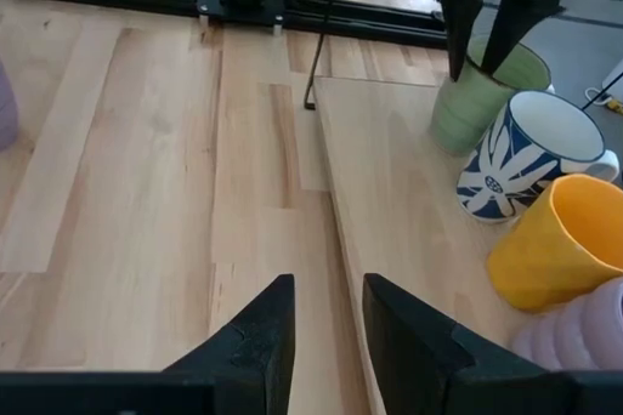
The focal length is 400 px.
**If the gripper visits the orange ceramic mug @ 561,248 and then comes home, is the outward part of the trip rightward as seen from the wrist camera?
1) yes 2) no**
1) yes

**With image rows numbered from the top starting at zero, is the row number of the white patterned mug @ 539,145 larger than that of the orange ceramic mug @ 561,248?
1) yes 2) no**
2) no

**If the gripper was sweeping leftward in the camera view to line up with the white patterned mug @ 539,145 and stopped now, which describes its error, overshot or stopped short?
1) stopped short 2) overshot**
2) overshot

